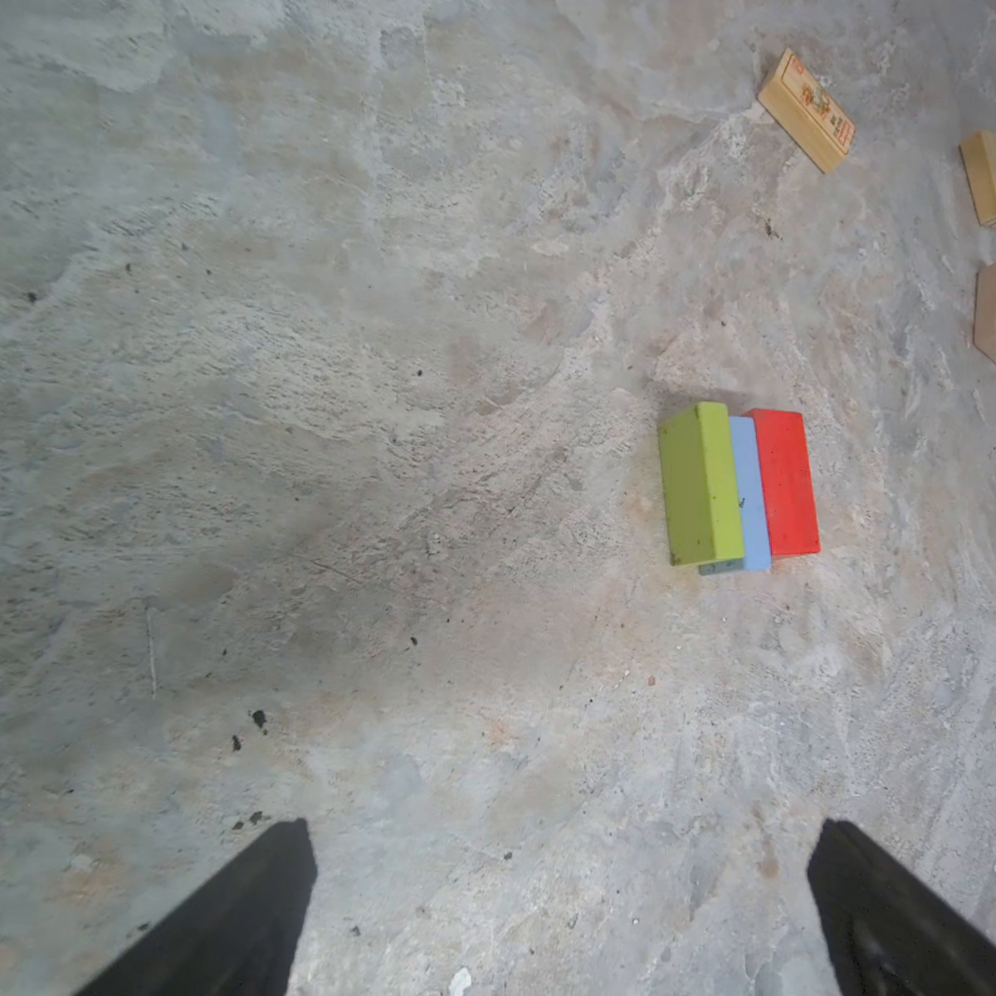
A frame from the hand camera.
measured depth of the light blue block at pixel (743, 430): 9.3 in
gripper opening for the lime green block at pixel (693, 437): 1.2 in
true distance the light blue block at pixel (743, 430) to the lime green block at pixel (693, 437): 0.9 in
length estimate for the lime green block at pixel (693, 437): 2.4 in
